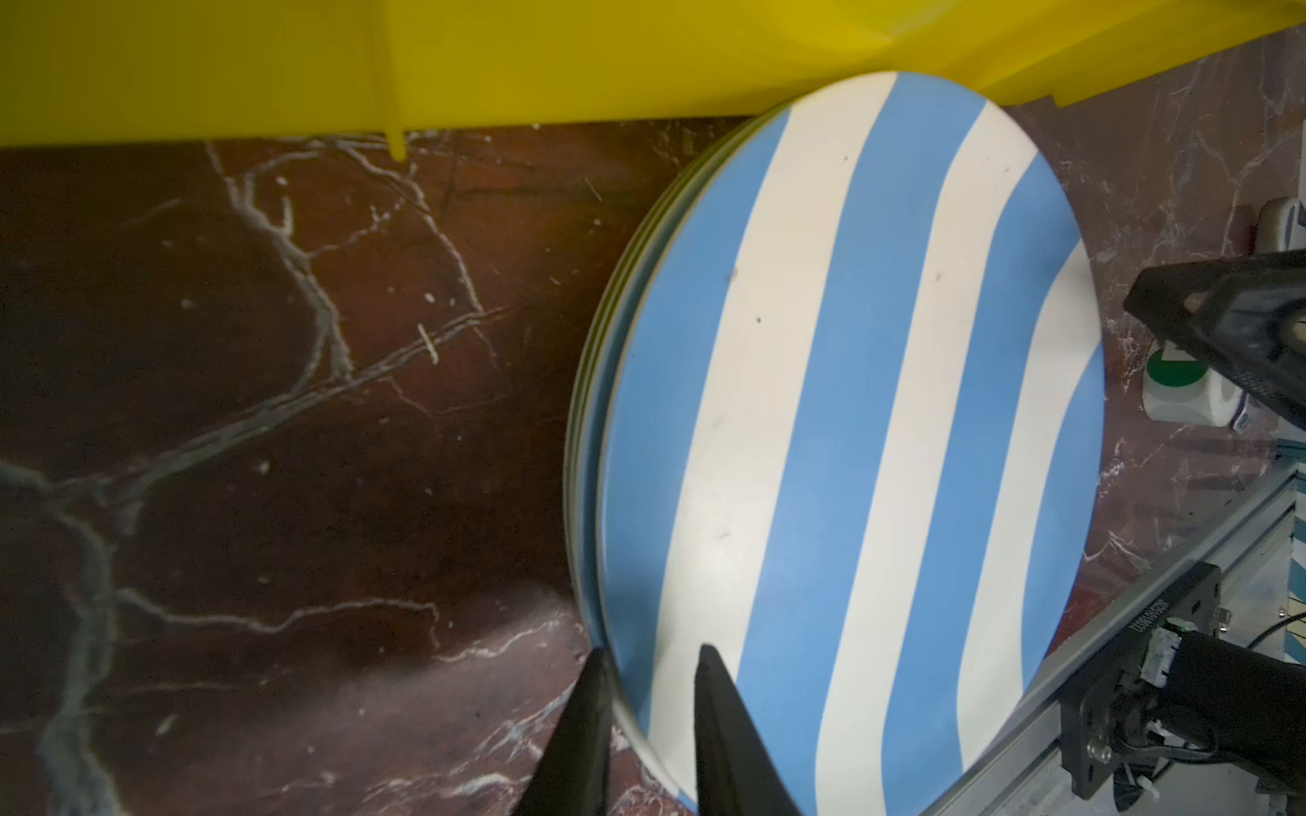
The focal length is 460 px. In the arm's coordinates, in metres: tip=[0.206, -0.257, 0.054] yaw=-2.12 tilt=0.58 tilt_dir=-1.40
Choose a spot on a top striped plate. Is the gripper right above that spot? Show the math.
Top striped plate: at (850, 454)
Spot straight below the gripper: (635, 653)
Error right in the picture ≈ 0.067 m
Error up in the picture ≈ 0.035 m
Picture right, in the arm's axes = (cos(yaw), sin(yaw)) = (cos(-2.12), sin(-2.12)) = (-0.522, -0.853)
Picture up, in the arm's axes = (-sin(yaw), cos(yaw)) = (0.853, -0.522)
Move = error right × picture right + error up × picture up = 0.067 × (-0.522, -0.853) + 0.035 × (0.853, -0.522) = (-0.005, -0.075) m
New position = tip + move = (0.206, -0.257) + (-0.005, -0.075) = (0.201, -0.332) m
Distance to move = √((-0.005)² + (-0.075)²) = 0.075 m
Lined up (within 0.02 m)? 0.075 ≥ 0.02, so no
